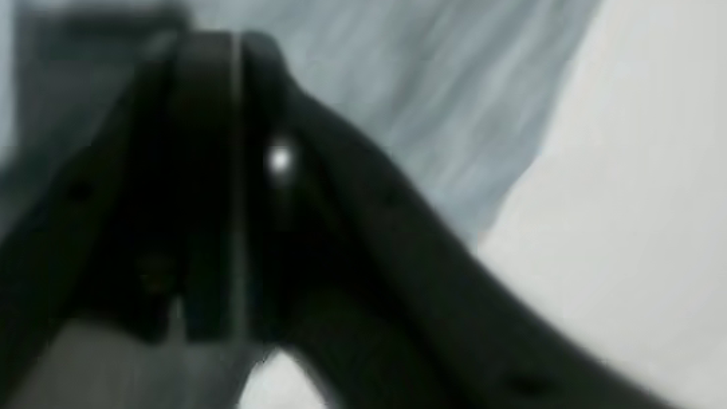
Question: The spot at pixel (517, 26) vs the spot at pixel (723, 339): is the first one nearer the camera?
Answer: yes

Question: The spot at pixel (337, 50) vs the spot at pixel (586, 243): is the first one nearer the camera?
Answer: yes

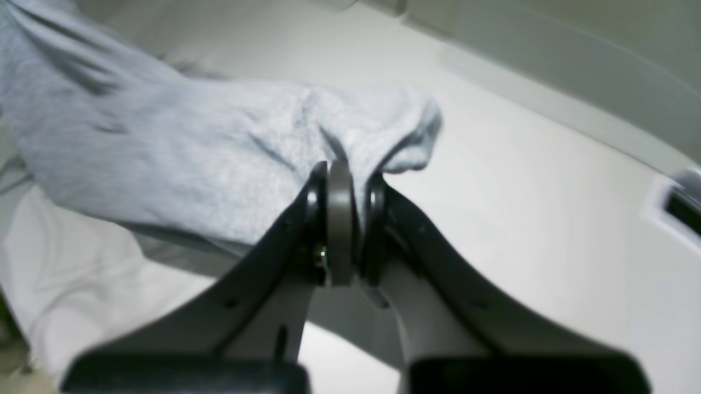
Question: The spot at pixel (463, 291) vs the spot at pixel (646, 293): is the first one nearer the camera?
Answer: yes

